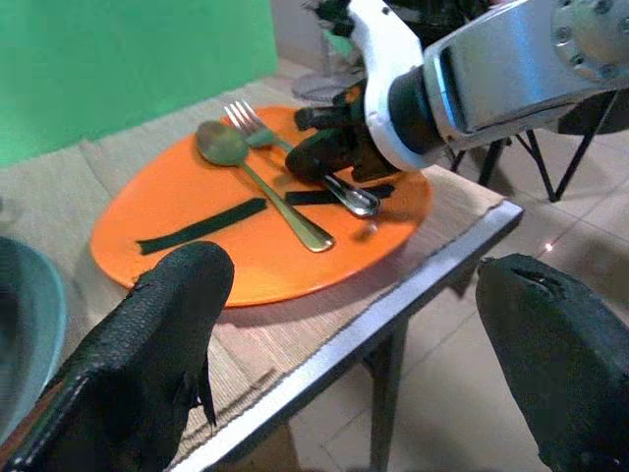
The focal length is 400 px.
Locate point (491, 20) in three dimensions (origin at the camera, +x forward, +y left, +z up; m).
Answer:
(0.162, -0.071, 0.089)

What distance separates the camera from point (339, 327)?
0.720ft

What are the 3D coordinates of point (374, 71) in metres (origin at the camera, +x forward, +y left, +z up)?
(0.215, -0.030, 0.090)

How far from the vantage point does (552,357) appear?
0.07 meters

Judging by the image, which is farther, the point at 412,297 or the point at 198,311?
the point at 412,297

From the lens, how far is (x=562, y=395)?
0.07 metres

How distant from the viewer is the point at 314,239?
0.855 feet

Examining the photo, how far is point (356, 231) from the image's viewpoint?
10.38 inches

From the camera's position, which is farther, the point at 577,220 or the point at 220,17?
the point at 577,220

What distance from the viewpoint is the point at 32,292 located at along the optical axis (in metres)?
0.22

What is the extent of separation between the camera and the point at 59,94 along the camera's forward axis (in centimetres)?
36.8

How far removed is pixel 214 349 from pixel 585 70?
0.681 ft

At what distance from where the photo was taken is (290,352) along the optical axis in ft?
0.69

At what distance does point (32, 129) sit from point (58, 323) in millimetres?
268

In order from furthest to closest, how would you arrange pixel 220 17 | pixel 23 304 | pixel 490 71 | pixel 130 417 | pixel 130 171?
pixel 220 17
pixel 130 171
pixel 23 304
pixel 490 71
pixel 130 417

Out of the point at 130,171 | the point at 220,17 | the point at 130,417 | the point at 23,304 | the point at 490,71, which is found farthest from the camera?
the point at 220,17

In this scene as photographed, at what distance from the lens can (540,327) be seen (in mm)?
74

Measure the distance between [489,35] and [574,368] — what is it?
14.7 cm

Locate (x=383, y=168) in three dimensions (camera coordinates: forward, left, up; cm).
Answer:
(23.9, -3.9, 4.1)

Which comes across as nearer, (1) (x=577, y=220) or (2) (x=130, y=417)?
(2) (x=130, y=417)

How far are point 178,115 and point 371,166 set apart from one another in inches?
11.22

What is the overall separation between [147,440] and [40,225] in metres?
0.31

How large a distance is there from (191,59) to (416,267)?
1.120ft
